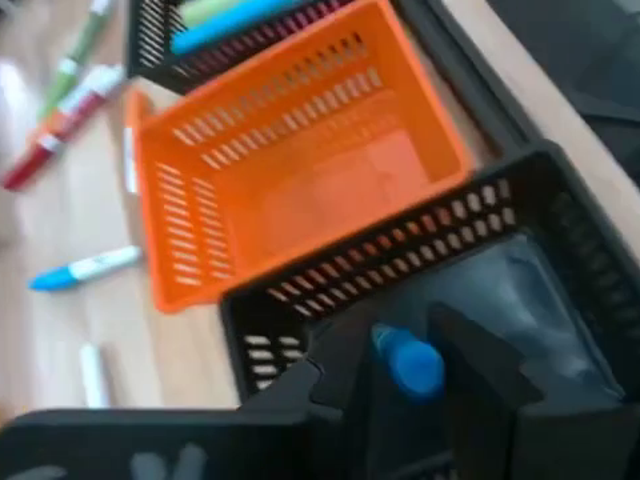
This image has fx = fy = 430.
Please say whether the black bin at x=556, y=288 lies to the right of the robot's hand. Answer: yes
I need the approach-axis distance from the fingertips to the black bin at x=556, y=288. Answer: 0.080 m
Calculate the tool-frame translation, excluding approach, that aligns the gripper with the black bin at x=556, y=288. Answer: right: 0.080 m, down: 0.033 m
